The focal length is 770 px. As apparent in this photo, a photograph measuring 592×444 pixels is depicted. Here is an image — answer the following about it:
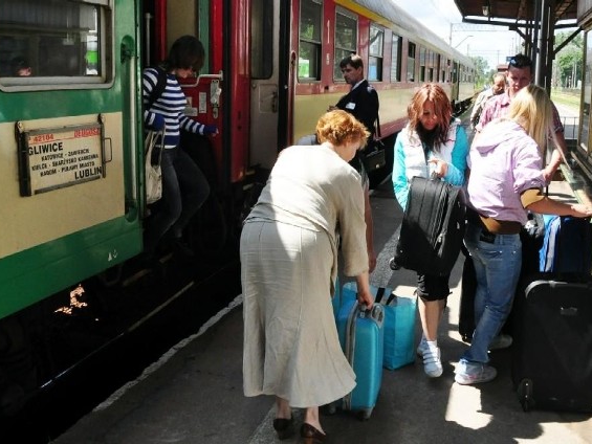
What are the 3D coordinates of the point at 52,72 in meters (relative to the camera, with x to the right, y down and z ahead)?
(-1.09, -0.67, 3.44)

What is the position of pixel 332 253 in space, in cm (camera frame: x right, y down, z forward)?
(16, 14, 343)

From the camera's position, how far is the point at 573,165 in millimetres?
6707

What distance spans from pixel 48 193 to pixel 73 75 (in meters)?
0.61

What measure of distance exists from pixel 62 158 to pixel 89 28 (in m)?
0.69

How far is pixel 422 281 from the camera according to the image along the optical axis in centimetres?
434

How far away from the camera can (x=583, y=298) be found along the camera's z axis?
12.4ft

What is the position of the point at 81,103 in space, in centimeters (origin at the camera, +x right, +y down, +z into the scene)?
(-101, -56, 361)

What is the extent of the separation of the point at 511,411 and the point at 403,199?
4.18 feet

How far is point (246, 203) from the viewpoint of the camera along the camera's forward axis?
719cm

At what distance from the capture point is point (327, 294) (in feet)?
11.1

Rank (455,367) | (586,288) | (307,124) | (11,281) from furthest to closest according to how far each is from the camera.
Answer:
1. (307,124)
2. (455,367)
3. (586,288)
4. (11,281)

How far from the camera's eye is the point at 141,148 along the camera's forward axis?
4.22 metres

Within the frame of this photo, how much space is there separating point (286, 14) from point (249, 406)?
4.40 metres

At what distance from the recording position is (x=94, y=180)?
3751 mm

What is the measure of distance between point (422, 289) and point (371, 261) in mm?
421

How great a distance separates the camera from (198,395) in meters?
4.19

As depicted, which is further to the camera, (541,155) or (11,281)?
(541,155)

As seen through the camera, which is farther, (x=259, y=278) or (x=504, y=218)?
(x=504, y=218)

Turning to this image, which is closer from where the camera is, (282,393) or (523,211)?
(282,393)

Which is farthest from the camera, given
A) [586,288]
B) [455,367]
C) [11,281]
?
[455,367]

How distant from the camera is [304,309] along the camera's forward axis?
3313mm

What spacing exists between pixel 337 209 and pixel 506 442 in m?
1.38
